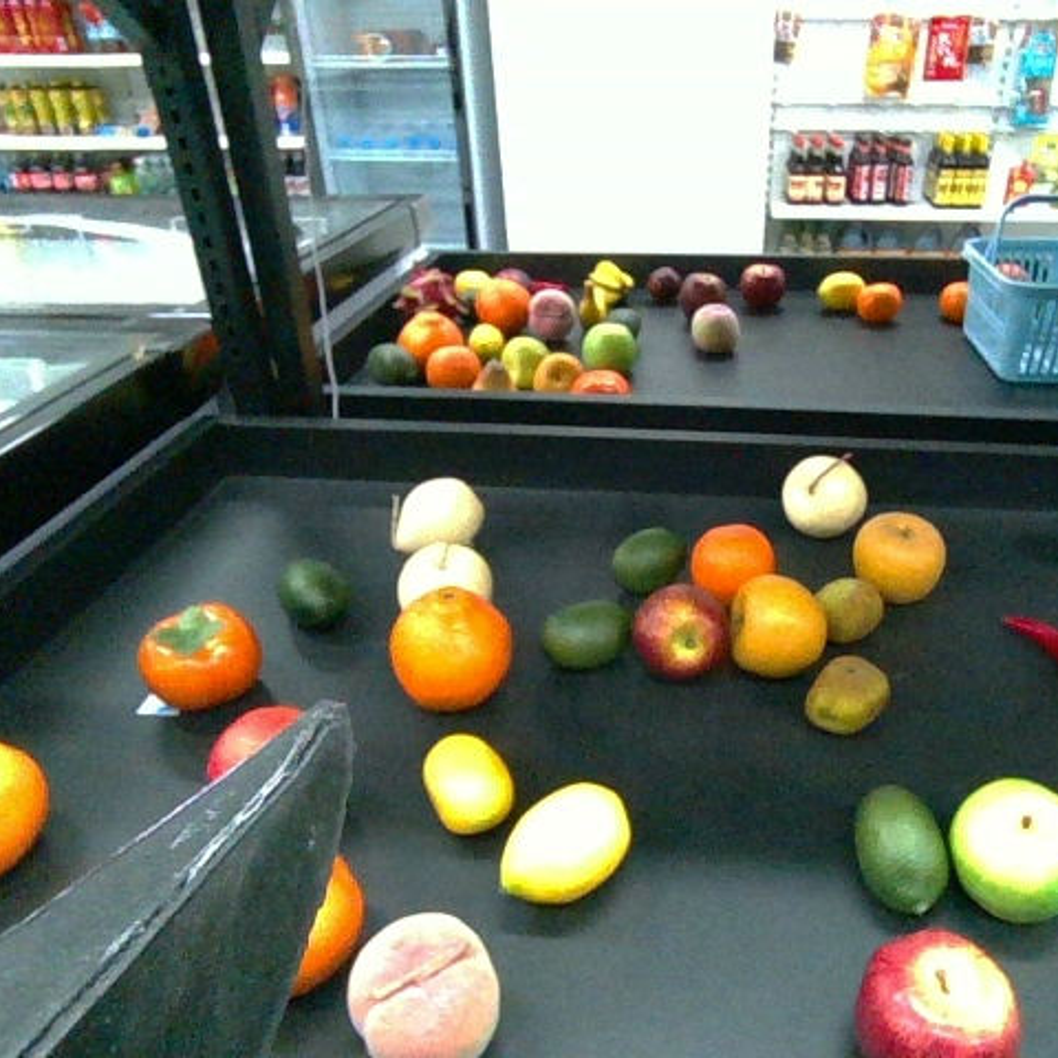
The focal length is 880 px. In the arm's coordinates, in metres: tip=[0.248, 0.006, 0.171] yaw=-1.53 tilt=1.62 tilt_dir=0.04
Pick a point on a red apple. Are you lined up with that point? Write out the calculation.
Red apple: pixel (937, 997)
Spot straight below the gripper: below the image
Offset right in the image ≈ 0.130 m
Offset up in the image ≈ 0.214 m
Image right, in the arm's axes = (cos(yaw), sin(yaw)) = (cos(-1.53), sin(-1.53)) = (0.041, -0.999)
Image up, in the arm's axes = (-sin(yaw), cos(yaw)) = (0.999, 0.041)
Move = offset right · image right + offset up · image up = 0.130 · (0.041, -0.999) + 0.214 · (0.999, 0.041) = (0.219, -0.121) m
Goal = tip + move = (0.248, 0.006) + (0.219, -0.121) = (0.467, -0.115) m
Distance to move = √(0.219² + (-0.121)²) = 0.250 m
Lined up (within 0.02 m)? 0.250 ≥ 0.02, so no
